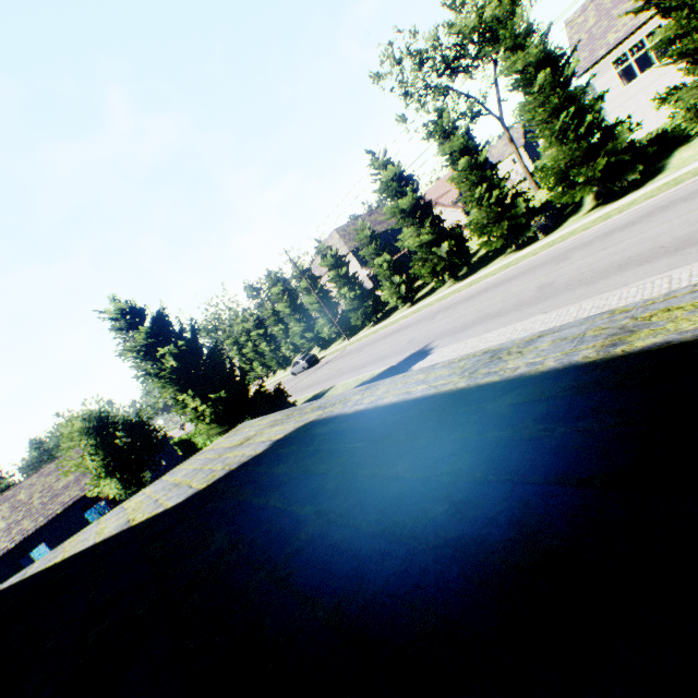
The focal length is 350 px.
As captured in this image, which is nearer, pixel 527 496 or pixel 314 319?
pixel 527 496

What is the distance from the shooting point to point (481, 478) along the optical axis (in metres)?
1.44

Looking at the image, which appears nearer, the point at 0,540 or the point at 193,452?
the point at 0,540

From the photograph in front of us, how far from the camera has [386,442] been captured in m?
2.47

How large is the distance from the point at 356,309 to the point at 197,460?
103ft

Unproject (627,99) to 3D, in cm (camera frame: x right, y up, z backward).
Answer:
(1922, 1719, -2408)

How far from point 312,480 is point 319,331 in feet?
129

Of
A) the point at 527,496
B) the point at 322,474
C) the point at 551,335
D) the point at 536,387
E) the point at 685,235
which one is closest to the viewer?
the point at 527,496

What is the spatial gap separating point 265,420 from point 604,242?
1517 cm

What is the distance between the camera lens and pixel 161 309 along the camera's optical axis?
657 inches

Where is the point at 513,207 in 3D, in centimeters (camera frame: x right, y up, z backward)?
(1088, 936, -2314)

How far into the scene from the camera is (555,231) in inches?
869

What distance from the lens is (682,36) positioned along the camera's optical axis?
1509 cm

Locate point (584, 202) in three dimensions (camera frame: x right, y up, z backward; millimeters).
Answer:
(15100, 9424, -22422)

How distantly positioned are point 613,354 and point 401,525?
5.30 feet

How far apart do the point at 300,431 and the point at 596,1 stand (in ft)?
126

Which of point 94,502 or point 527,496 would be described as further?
point 94,502

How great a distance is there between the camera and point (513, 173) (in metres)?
77.4

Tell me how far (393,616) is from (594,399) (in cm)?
131

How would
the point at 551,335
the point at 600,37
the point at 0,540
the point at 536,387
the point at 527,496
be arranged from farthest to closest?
the point at 0,540
the point at 600,37
the point at 551,335
the point at 536,387
the point at 527,496

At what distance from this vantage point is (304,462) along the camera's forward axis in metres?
2.98

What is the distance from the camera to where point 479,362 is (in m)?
3.48

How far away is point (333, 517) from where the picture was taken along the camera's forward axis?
68.6 inches
